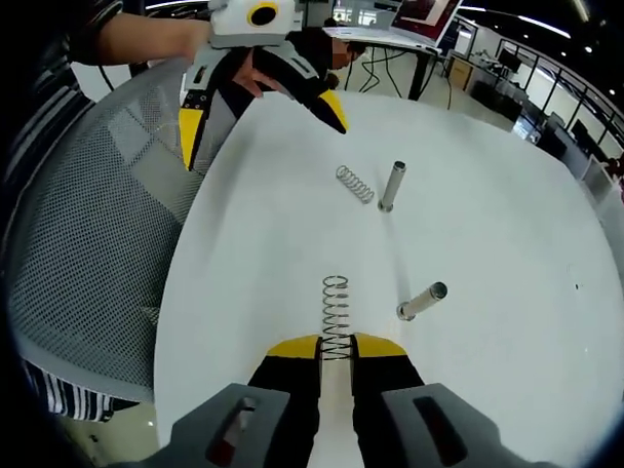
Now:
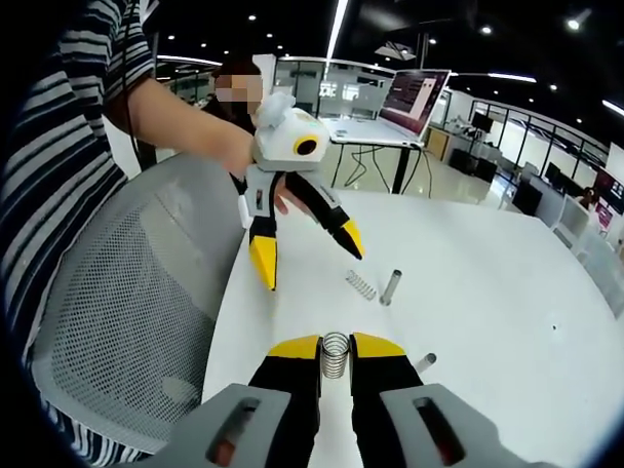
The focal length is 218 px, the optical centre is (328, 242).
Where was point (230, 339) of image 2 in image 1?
[192, 250]
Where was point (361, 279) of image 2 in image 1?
[357, 178]
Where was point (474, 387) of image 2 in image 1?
[489, 338]
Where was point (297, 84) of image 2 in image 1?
[307, 9]
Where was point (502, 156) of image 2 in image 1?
[528, 99]
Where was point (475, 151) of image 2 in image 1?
[500, 88]
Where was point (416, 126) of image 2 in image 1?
[432, 32]
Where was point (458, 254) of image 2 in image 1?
[479, 168]
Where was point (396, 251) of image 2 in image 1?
[405, 152]
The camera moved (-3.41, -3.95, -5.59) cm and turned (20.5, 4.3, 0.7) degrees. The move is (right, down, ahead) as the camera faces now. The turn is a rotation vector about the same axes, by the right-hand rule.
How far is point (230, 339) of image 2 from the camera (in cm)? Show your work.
In image 1: (192, 250)
Lens distortion: too large to triangulate
Depth: about 21.6 cm
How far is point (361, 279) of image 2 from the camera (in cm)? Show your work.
In image 1: (357, 178)
Lens distortion: small
With the camera's turn undone = (357, 178) rotated by (-20.5, -4.3, -0.7) degrees = (339, 258)
Parallax in x = 339 - 361 = -22 px
Pixels from centre = 339 - 328 = 11 px
Depth = (focal length * move right - pixels from centre * move ahead) / parallax = (218 * (-3.41) - 11 * (-5.59)) / (-22) = (-743.38 - (-61.49)) / (-22) = -681.89 / (-22) = 31.0 cm
